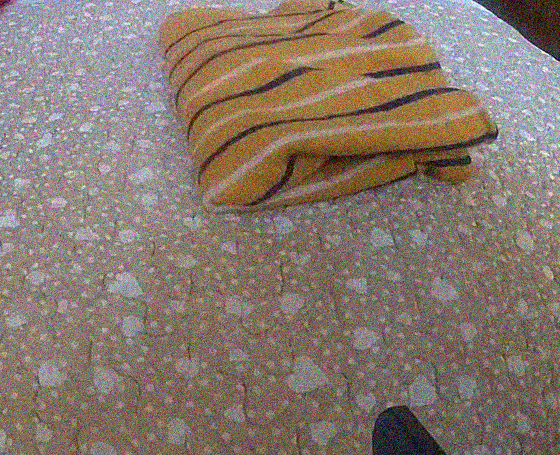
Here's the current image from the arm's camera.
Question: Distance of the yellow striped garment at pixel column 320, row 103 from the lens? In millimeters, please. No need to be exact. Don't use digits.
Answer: two hundred ninety-four millimetres

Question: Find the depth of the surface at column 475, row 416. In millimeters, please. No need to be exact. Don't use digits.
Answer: one hundred ninety-seven millimetres

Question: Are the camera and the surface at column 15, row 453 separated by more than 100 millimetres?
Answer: yes

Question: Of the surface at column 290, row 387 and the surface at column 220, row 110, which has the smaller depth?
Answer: the surface at column 290, row 387

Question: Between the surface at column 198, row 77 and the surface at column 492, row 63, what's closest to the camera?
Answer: the surface at column 198, row 77

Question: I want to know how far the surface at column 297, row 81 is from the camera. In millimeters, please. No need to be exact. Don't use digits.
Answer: two hundred ninety-six millimetres

